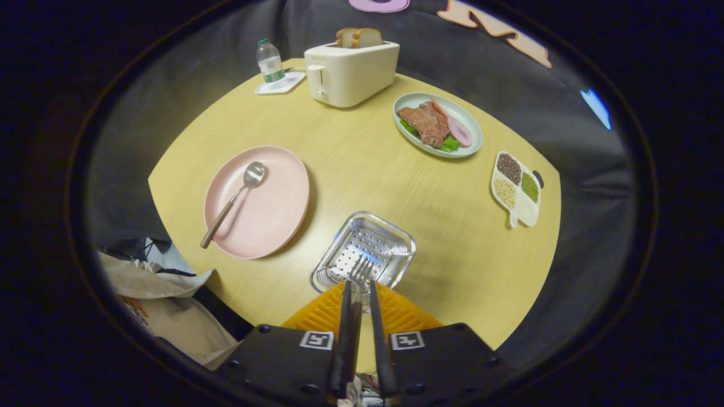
> Depth estimate for the white toaster at pixel (350, 72), please. Reply in plain English.
That's 24.5 centimeters.
> What distance separates the point at (401, 120) from the camera? Reply in plain English.
32.9 centimeters, roughly.
> Give me the direct distance from the spoon at pixel (233, 202) to the pink plate at pixel (277, 197). Reply in plain English.
Best guess: 8.6 centimeters.
> Which is further off, the metal cutlery holder at pixel (339, 257) or the round wooden table at pixel (362, 164)? Reply in plain English.
The farther one is the round wooden table.
> What distance is the point at (238, 141) from the camera at? Reply in plain English.
About 32.6 centimeters.
> What is the depth value of the fork at pixel (360, 271)? Reply in plain English.
Approximately 26.2 centimeters.
